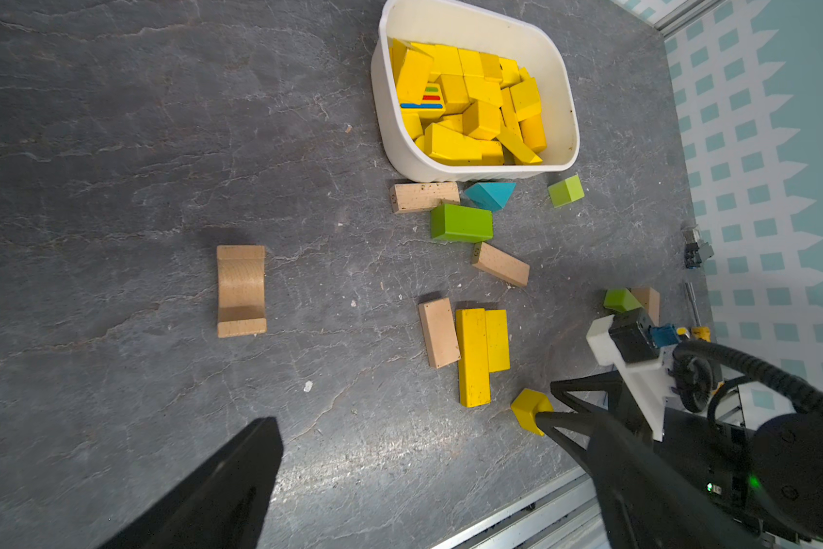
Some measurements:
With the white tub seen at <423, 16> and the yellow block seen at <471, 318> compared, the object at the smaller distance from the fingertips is the yellow block.
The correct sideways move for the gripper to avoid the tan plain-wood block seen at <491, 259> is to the left.
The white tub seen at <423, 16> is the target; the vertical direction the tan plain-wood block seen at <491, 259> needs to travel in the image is up.
